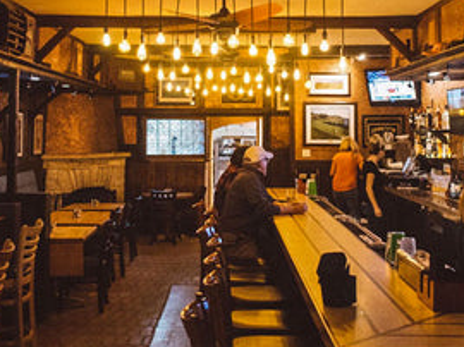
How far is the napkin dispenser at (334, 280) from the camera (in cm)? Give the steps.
Opposite edges: (330, 251), (343, 308)
Physical size ≈ 26.6 cm
Apparent size = √((343 − 330)² + (308 − 251)²) = 58 px
Focal length ≈ 540 px
Distance = focal length × physical size ÷ apparent size = 540 × 26.6 ÷ 58 = 247.7 cm
